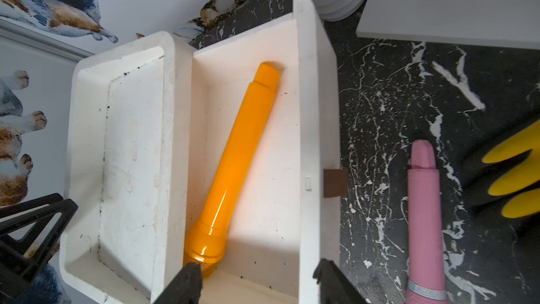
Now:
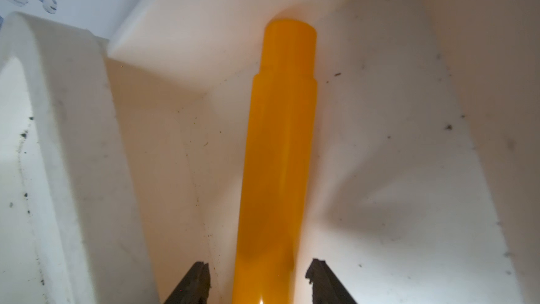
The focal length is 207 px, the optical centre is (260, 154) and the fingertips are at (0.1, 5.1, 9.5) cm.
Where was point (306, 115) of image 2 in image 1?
[264, 106]
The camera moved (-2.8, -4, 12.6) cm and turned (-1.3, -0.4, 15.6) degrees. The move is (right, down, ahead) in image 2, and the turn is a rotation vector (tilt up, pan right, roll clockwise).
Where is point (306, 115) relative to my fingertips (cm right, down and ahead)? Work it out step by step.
In image 1: (264, 106)
Lens distortion: small
With the camera's turn undone = (264, 106) rotated by (1.3, 0.4, -15.6) degrees = (252, 102)
Parallax in x = 252 - 306 = -54 px
Pixels from centre = 252 - 260 = -8 px
Depth = (focal length * move right - pixels from centre * move ahead) / parallax = (207 * (-2.8) - (-8) * 12.6) / (-54) = (-579.6 - (-100.8)) / (-54) = -478.8 / (-54) = 8.9 cm
Right of the camera ~ 2.0 cm
Down from the camera ~ -1.5 cm
Offset = (right, down, depth) - fingertips = (2.0, -1.5, 8.9) - (0.1, 5.1, 9.5) = (1.9, -6.6, -0.6) cm
Between the fingers? no
